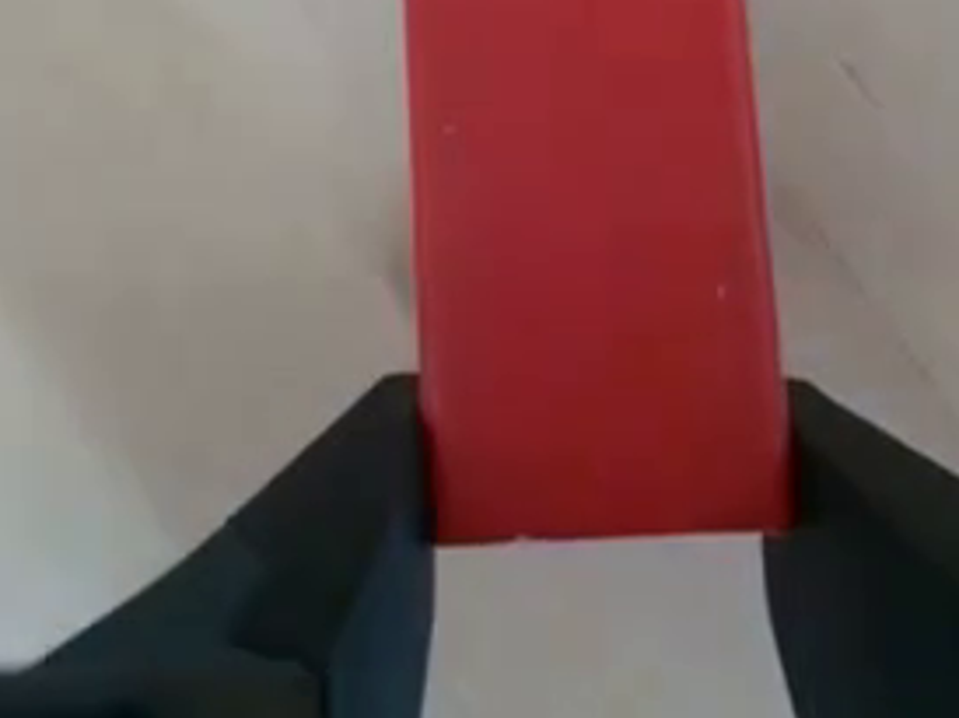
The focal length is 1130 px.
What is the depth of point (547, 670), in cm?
14.9
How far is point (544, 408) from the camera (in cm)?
8.7
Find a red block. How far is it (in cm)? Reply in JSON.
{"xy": [607, 411], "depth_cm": 8.6}
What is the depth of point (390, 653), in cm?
7.7
